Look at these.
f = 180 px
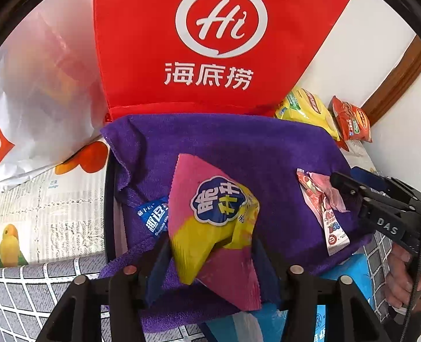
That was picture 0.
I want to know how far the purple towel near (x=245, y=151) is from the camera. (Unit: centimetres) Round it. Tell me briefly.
I'd say 23 centimetres.

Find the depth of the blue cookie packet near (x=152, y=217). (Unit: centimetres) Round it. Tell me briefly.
About 14 centimetres.

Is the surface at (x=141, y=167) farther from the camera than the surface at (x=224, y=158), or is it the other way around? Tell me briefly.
The surface at (x=224, y=158), by depth.

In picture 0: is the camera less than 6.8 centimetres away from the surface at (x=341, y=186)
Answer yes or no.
No

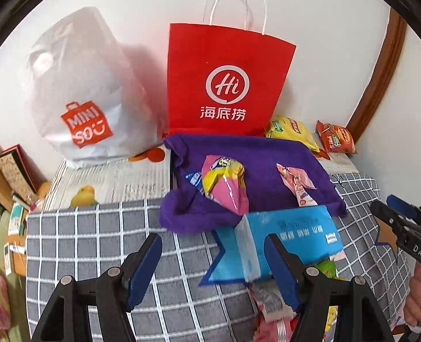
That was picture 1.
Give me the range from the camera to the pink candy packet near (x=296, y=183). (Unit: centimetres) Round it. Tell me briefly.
It's roughly 33 centimetres from the lens.

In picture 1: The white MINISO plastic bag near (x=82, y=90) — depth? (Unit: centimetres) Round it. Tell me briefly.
Its depth is about 21 centimetres.

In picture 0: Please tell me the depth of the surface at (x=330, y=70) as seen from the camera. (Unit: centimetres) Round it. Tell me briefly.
It's 29 centimetres away.

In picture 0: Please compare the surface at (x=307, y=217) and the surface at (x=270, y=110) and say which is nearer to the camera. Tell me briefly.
It's the surface at (x=307, y=217).

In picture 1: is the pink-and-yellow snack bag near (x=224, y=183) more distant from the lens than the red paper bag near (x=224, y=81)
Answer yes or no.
No

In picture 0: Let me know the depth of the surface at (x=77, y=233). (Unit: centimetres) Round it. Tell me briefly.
Depth: 14 centimetres.

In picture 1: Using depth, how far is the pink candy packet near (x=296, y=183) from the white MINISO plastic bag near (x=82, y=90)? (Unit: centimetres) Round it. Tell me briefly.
Best guess: 42 centimetres.

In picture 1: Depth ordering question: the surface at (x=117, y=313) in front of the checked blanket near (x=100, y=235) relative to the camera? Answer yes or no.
Yes

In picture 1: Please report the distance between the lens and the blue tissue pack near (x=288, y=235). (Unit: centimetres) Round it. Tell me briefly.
The blue tissue pack near (x=288, y=235) sits about 20 centimetres away.

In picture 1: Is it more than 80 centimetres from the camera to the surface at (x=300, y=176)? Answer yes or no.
No

